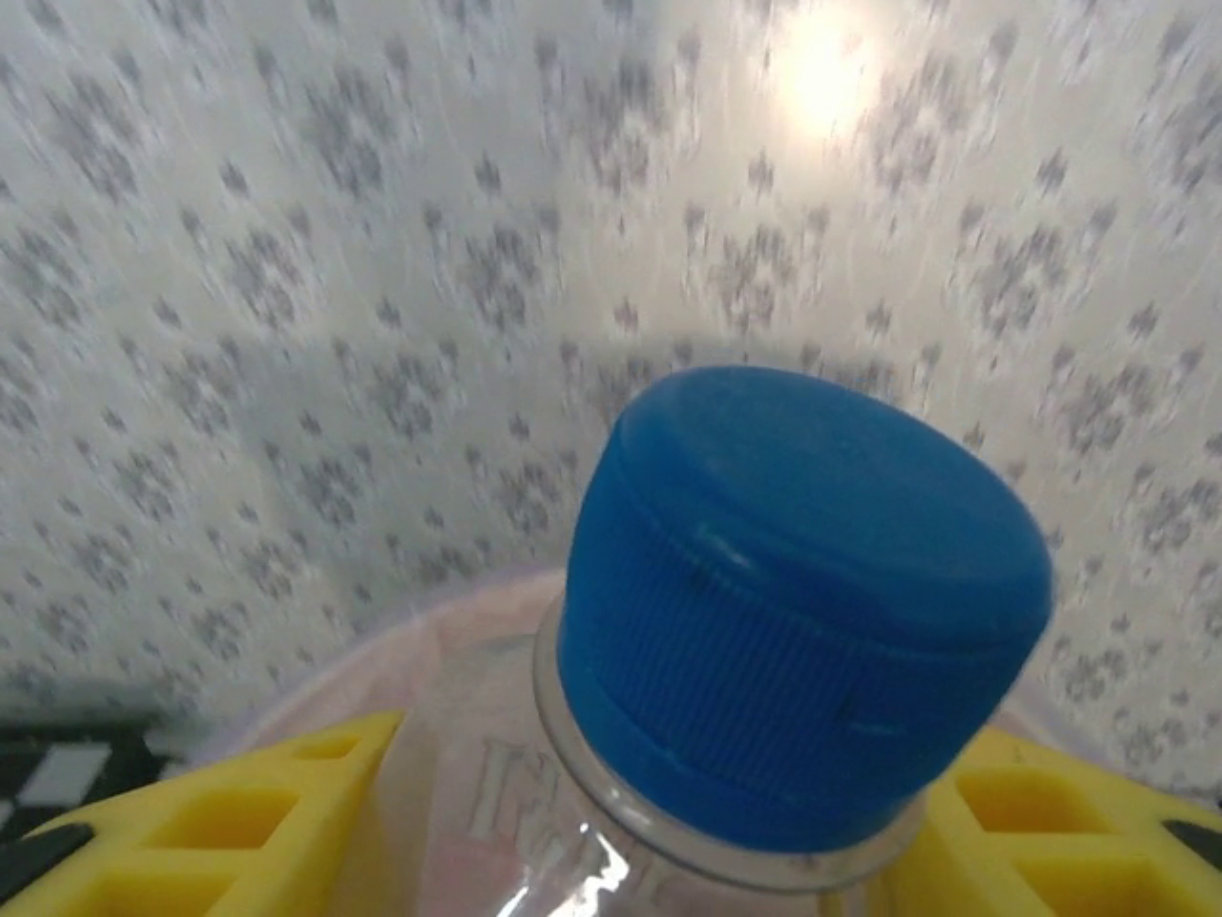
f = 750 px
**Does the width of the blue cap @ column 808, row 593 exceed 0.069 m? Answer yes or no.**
No.

